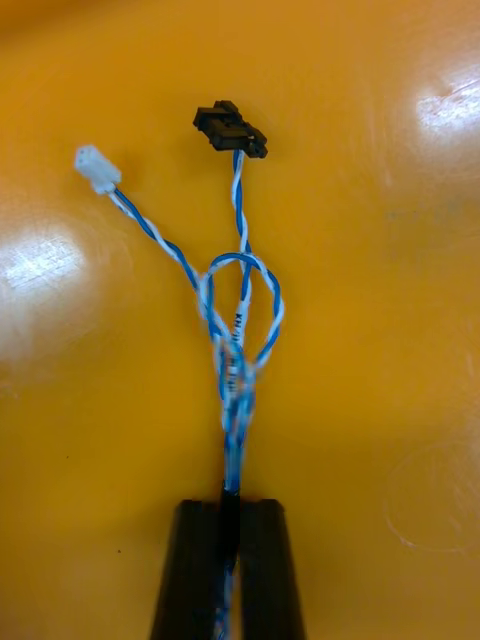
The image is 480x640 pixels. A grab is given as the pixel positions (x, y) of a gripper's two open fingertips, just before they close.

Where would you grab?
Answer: [[177, 195], [287, 83]]

